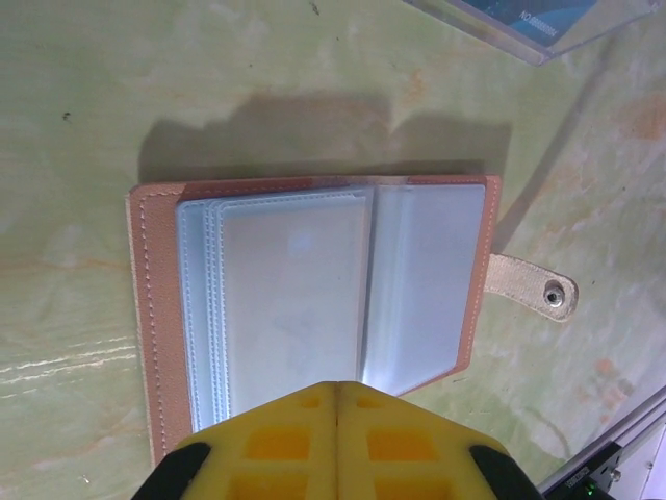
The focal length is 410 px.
### Quick one: depth of the spot at (x=441, y=85) in cm?
17 cm

### Check whether the distance from the camera to the spot at (x=49, y=451) exceeds 25 cm.
no

### distance from camera to the spot at (x=450, y=296) in cm?
19 cm

### Would you say the spot at (x=250, y=327) or the spot at (x=424, y=356) is farther from the camera?
the spot at (x=424, y=356)

### Tell me the distance from the camera to the spot at (x=528, y=98). In cm, please.
20 cm

### Guess how far the spot at (x=645, y=180) is from the lens. In cm, please.
31 cm

